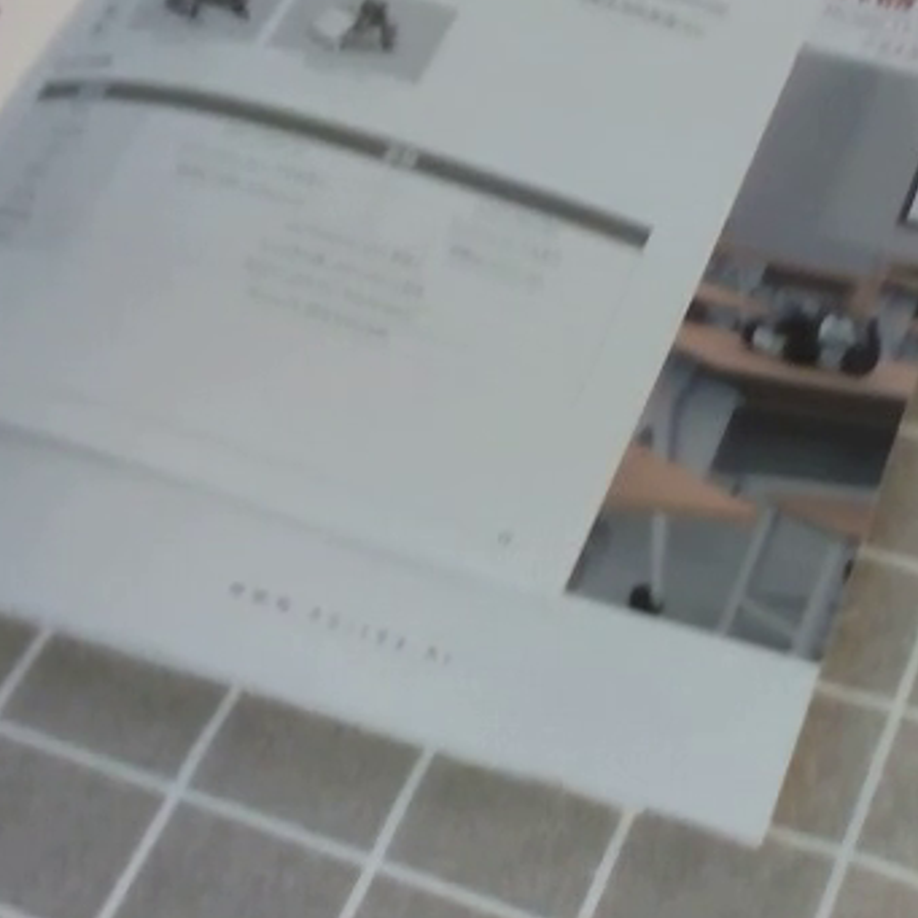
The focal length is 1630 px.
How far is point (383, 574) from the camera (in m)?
0.379
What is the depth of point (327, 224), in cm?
41.8
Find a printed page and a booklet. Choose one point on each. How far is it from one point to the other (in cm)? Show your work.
Printed page: at (343, 254), depth ≈ 41.5 cm
Booklet: at (413, 356), depth ≈ 40.3 cm
Gap across the image ≈ 3.4 cm
Depth gap = 41.5 − 40.3 = 1.2 cm
Distance = √(gap across the image² + depth gap²) = √(3.4² + 1.2²) = 3.6 cm
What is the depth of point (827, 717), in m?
0.375
